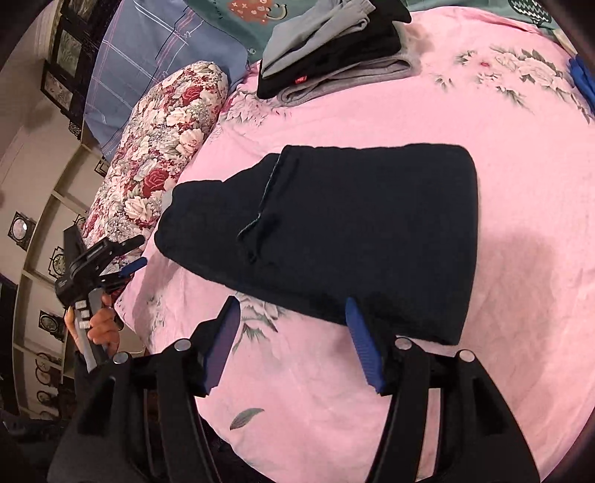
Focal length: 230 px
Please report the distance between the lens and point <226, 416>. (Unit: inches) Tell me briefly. The range from the camera to point <226, 416> is 6.0in.
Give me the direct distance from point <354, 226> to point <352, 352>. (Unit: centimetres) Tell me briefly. As the crow flies, point <354, 226> to point <352, 352> is 9.5cm.
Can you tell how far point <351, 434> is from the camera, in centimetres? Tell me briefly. The range from the camera to point <351, 434> is 10.8cm.
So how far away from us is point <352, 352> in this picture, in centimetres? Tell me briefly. The camera is separated from point <352, 352> by 14.6cm.
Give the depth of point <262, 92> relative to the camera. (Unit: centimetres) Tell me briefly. In this image, the depth of point <262, 92> is roughly 34.0cm.
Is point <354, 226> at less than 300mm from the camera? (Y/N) Y
